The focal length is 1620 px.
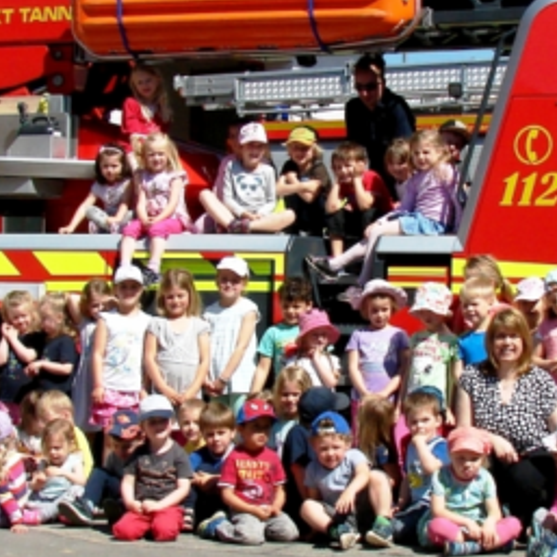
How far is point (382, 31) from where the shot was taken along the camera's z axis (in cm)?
1039

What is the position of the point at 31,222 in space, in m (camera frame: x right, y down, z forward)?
(-1.77, -0.40, 11.66)

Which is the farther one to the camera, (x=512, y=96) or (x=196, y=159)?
(x=196, y=159)

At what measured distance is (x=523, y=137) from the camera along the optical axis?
973 cm

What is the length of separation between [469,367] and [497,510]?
92cm

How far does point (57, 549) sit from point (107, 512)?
0.91 metres

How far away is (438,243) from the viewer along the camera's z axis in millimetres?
9675

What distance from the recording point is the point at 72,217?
37.0 ft

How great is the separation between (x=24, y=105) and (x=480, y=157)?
3.44m

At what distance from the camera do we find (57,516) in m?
9.35

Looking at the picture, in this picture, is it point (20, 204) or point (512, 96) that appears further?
point (20, 204)

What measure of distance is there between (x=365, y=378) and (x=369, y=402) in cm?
44

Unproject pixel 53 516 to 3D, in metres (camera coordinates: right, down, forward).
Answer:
(-1.29, 1.37, 9.34)

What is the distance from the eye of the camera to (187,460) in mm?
9034

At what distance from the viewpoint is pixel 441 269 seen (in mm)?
9666

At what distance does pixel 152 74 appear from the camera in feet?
36.4

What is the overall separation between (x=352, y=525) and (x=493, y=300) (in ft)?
5.35

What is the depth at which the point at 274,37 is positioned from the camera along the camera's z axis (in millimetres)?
10599

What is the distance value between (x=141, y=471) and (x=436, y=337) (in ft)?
5.96

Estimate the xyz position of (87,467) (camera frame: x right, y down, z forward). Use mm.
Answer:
(-1119, 1107, 9534)

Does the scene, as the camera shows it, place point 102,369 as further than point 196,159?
No
